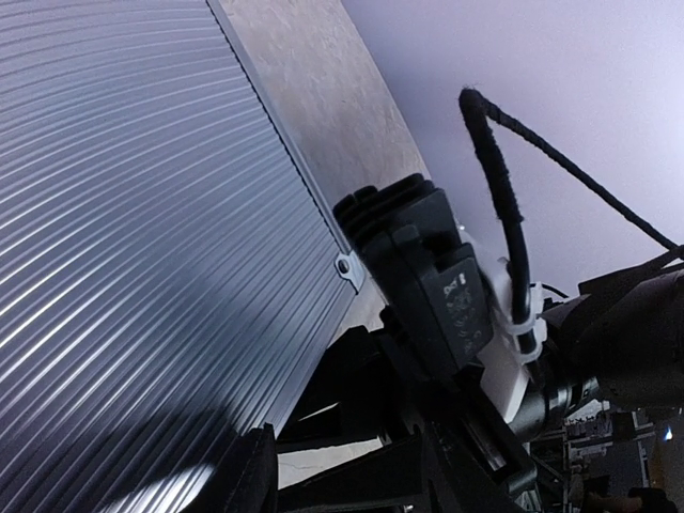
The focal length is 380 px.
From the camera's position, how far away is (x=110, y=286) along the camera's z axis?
74mm

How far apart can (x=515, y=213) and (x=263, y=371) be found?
0.268 ft

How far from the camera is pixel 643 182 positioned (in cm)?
49.5

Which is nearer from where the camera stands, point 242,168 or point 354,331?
point 242,168

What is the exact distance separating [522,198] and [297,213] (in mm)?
561

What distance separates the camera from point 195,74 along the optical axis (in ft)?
0.374

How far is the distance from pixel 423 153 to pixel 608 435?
347.4 centimetres

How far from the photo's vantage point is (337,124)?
1.117 feet

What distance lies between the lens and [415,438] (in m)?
0.115

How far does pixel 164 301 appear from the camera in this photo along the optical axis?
85 mm

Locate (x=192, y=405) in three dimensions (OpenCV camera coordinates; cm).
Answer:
(-3.7, 3.7, 8.3)

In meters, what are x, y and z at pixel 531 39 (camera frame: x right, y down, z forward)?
(0.287, -0.331, 0.459)

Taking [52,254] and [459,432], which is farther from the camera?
[459,432]

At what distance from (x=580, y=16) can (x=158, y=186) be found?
0.623 metres

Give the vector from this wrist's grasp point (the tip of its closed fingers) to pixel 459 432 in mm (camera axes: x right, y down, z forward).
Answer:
(38, 9, 21)

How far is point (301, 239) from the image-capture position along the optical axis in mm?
142

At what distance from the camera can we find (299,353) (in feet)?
0.399

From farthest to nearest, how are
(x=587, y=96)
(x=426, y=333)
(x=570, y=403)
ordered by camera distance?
(x=587, y=96) → (x=570, y=403) → (x=426, y=333)

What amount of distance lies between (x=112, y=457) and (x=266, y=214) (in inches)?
3.55

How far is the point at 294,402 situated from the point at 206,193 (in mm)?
69

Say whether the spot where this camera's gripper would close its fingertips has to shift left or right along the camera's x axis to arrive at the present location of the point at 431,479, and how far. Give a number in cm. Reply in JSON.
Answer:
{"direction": "right", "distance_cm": 2.1}

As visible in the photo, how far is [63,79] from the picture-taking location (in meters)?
0.070

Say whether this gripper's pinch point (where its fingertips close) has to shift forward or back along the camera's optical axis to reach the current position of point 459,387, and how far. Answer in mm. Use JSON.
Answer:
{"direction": "forward", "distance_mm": 34}

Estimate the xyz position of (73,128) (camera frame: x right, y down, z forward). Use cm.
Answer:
(-6.6, -3.1, 7.2)

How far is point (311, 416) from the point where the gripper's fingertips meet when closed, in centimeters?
6.0

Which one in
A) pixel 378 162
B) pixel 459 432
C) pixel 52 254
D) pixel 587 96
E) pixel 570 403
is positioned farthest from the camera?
pixel 587 96
